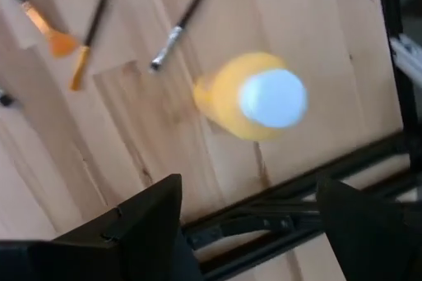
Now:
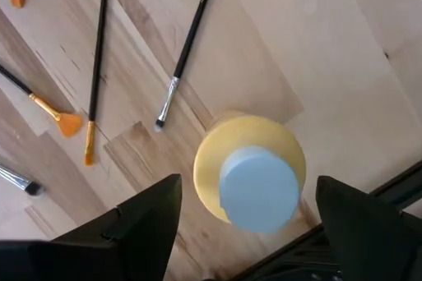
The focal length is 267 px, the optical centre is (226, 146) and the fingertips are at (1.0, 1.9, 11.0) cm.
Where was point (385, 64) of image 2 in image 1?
[347, 63]
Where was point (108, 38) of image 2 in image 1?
out of view
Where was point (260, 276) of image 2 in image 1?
[217, 221]
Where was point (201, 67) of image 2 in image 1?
[203, 25]
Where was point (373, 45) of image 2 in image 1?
[341, 45]
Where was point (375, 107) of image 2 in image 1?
[332, 97]
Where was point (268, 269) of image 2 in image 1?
[225, 216]
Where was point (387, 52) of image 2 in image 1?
[351, 54]
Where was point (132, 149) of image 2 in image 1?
[120, 85]
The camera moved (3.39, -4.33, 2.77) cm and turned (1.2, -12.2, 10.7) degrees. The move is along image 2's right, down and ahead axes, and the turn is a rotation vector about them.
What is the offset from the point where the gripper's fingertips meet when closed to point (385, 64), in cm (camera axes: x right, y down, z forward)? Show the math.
Match in image 1: (347, 63)
Lens distortion: small
Corrected for the turn = (347, 63) rotated by (-1.2, 12.2, -10.7) degrees = (402, 30)
Disparity in y = 30 - 64 = -34 px
Pixels from centre = 30 - 146 = -116 px
Depth = (focal length * move down - pixels from centre * move ahead) / disparity = (267 * (-4.33) - (-116) * 2.77) / (-34) = (-1156.11 - (-321.32)) / (-34) = -834.79 / (-34) = 24.6 cm
Right of the camera = (x - centre x) * depth / focal length = (385 - 226) * 24.6 / 267 = 14.6 cm
Down from the camera = (y - centre y) * depth / focal length = (64 - 146) * 24.6 / 267 = -7.6 cm
Offset = (right, down, depth) - fingertips = (14.6, -7.6, 24.6) - (1.0, 1.9, 11.0) = (13.6, -9.5, 13.6) cm
Would closing now pinch that exact spot? no
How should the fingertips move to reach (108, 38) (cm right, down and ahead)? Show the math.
Match in image 1: out of view, so can't triangulate
Depth by eye: about 23.4 cm
Right of the camera: about -10.5 cm
Down from the camera: about -9.6 cm
Offset = (right, down, depth) - fingertips = (-10.5, -9.6, 23.4) - (1.0, 1.9, 11.0) = (-11.5, -11.5, 12.4) cm
Would closing now pinch that exact spot? no
